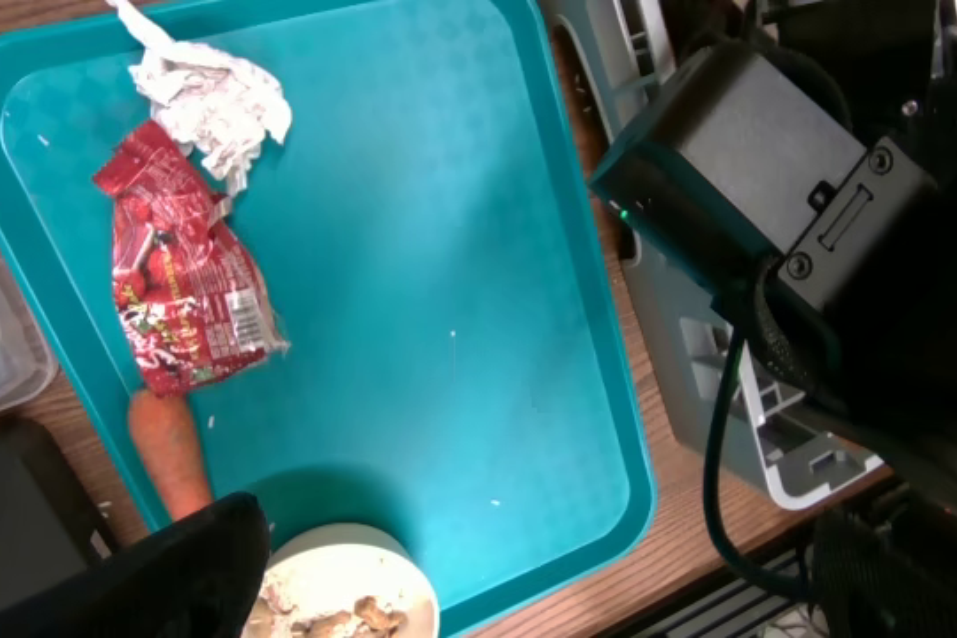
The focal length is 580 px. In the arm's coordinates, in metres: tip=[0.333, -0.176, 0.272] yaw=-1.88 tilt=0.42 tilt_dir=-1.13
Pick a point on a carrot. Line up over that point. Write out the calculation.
Carrot: pixel (160, 419)
Where the gripper would land: (399, 300)
Gap right in the image ~ -0.128 m
Gap up in the image ~ -0.056 m
Image right, in the arm's axes = (cos(yaw), sin(yaw)) = (cos(-1.88), sin(-1.88)) = (-0.304, -0.953)
Image up, in the arm's axes = (-sin(yaw), cos(yaw)) = (0.953, -0.304)
Move = gap right * image right + gap up * image up = -0.128 * (-0.304, -0.953) + (-0.056) * (0.953, -0.304) = (-0.014, 0.139) m
Target = tip + move = (0.333, -0.176) + (-0.014, 0.139) = (0.319, -0.037) m
Length of the move = sqrt((-0.014)**2 + 0.139**2) = 0.140 m
Lined up to begin with (within 0.02 m)? 0.140 >= 0.02, so no
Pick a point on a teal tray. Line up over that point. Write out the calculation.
Teal tray: pixel (440, 426)
Where the gripper would land: (399, 300)
Gap right in the image ~ 0.024 m
Gap up in the image ~ -0.084 m
Image right, in the arm's axes = (cos(yaw), sin(yaw)) = (cos(-1.88), sin(-1.88)) = (-0.304, -0.953)
Image up, in the arm's axes = (-sin(yaw), cos(yaw)) = (0.953, -0.304)
Move = gap right * image right + gap up * image up = 0.024 * (-0.304, -0.953) + (-0.084) * (0.953, -0.304) = (-0.087, 0.003) m
Target = tip + move = (0.333, -0.176) + (-0.087, 0.003) = (0.246, -0.173) m
Length of the move = sqrt((-0.087)**2 + 0.003**2) = 0.087 m
Lined up to begin with (within 0.02 m)? 0.087 >= 0.02, so no
